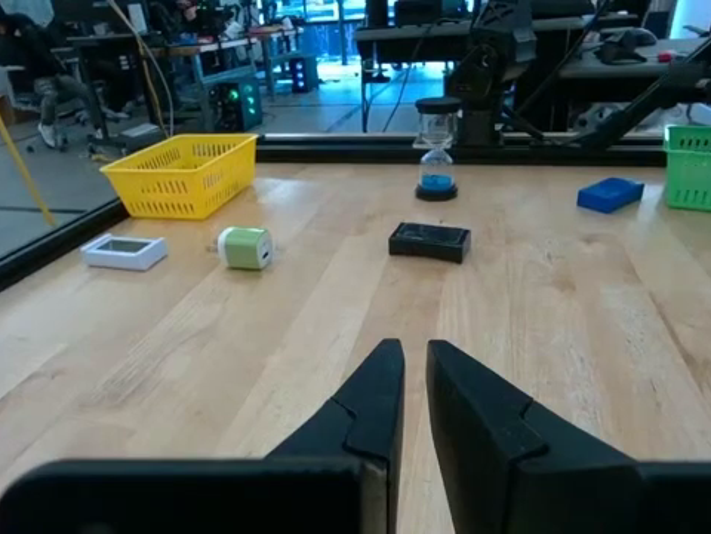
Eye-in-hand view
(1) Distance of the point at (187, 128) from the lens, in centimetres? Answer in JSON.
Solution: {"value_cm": 415.1}
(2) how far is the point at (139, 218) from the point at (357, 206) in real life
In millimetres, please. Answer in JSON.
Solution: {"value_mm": 231}
